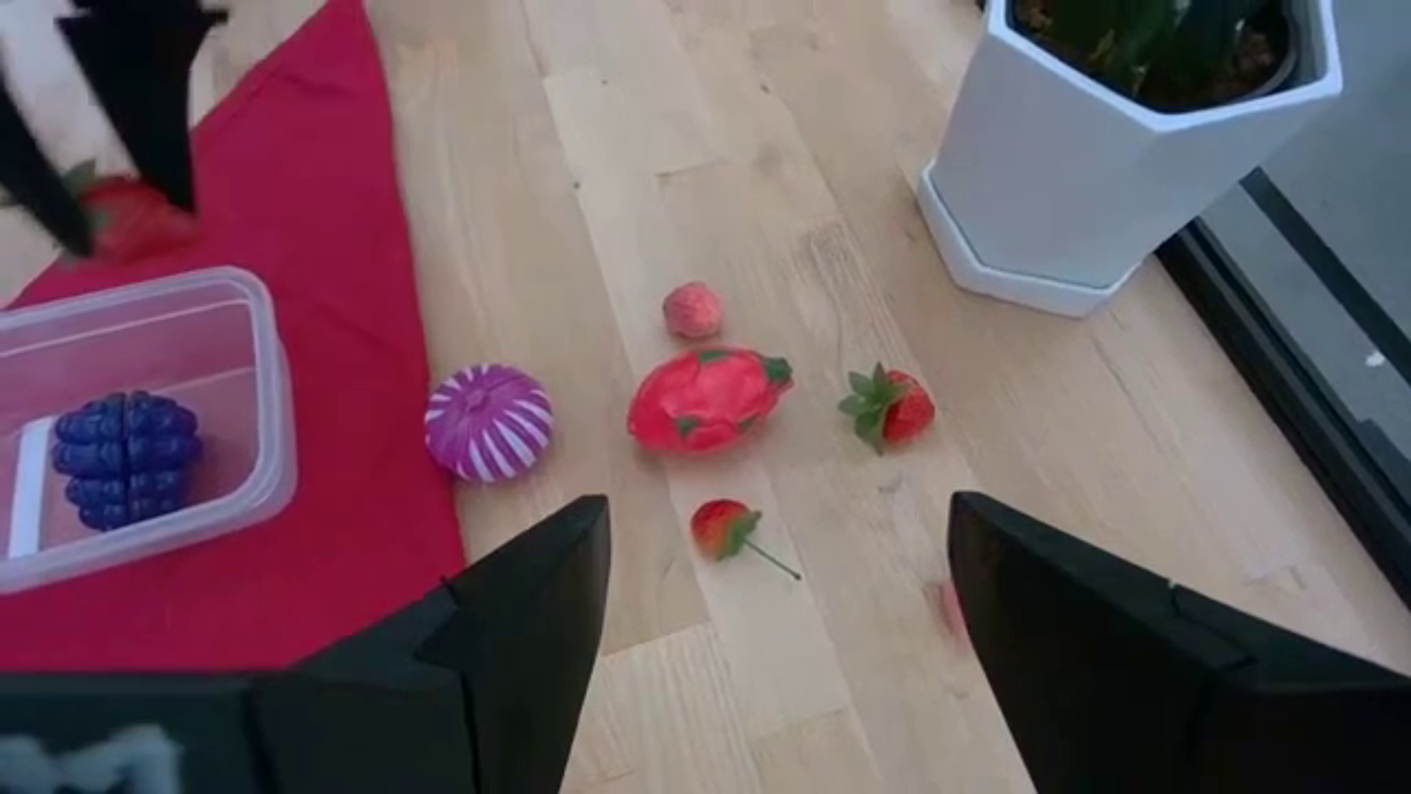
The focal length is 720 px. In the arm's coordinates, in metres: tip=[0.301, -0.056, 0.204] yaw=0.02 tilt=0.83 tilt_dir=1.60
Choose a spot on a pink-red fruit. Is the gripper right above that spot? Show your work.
Pink-red fruit: pixel (706, 398)
Where the gripper would land: (737, 679)
Gap right in the picture ≈ -0.013 m
Gap up in the picture ≈ 0.110 m
Picture right, in the arm's axes = (cos(yaw), sin(yaw)) = (cos(0.02), sin(0.02)) = (1.000, 0.020)
Picture up, in the arm's axes = (-sin(yaw), cos(yaw)) = (-0.020, 1.000)
Move = gap right · picture right + gap up · picture up = -0.013 · (1.000, 0.020) + 0.110 · (-0.020, 1.000) = (-0.015, 0.110) m
Goal = tip + move = (0.301, -0.056) + (-0.015, 0.110) = (0.286, 0.054) m
Distance to move = √((-0.015)² + 0.110²) = 0.111 m
Lined up (within 0.02 m)? 0.111 ≥ 0.02, so no
